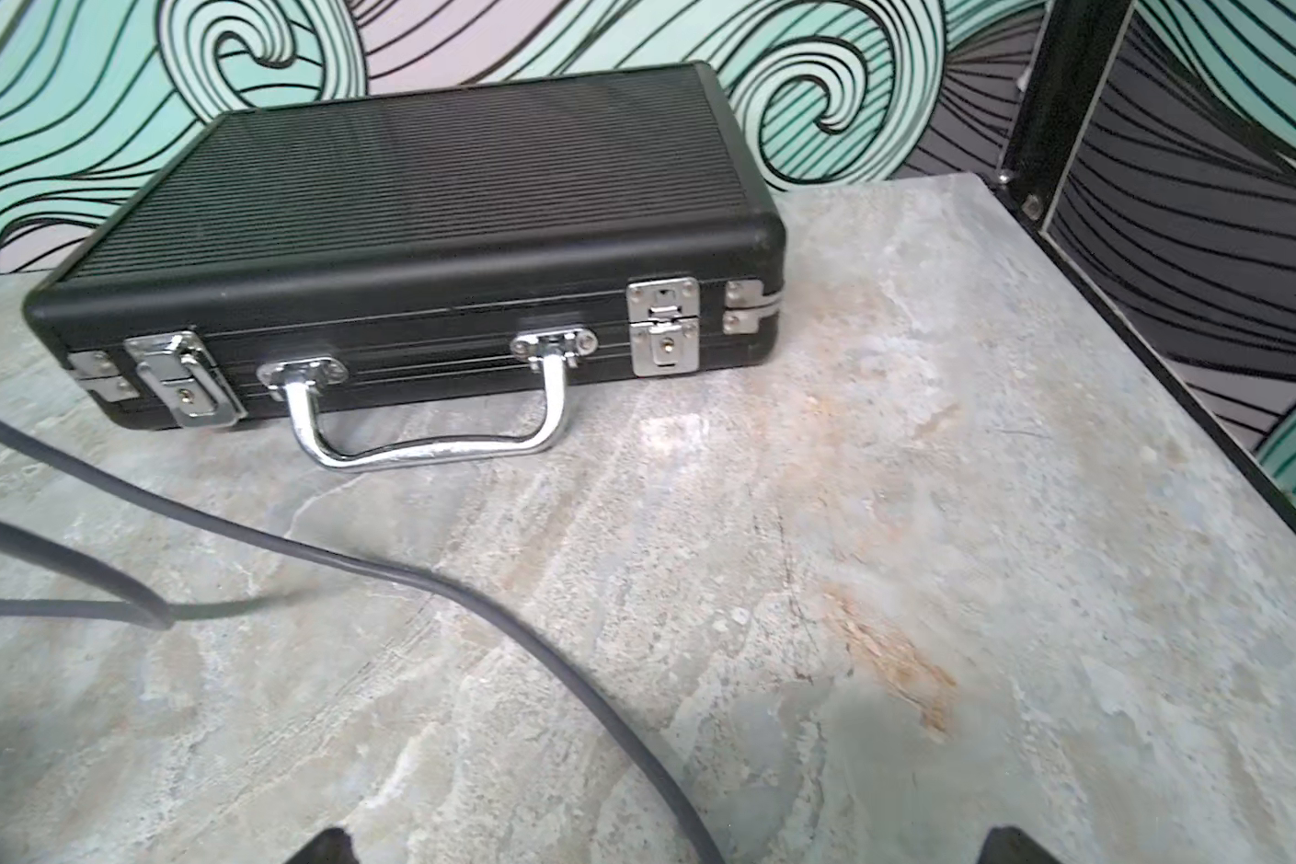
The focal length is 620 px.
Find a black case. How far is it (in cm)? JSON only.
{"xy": [376, 233], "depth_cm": 25.5}
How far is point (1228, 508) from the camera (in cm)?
23.9
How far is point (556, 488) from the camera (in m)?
0.251
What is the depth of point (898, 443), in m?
0.262
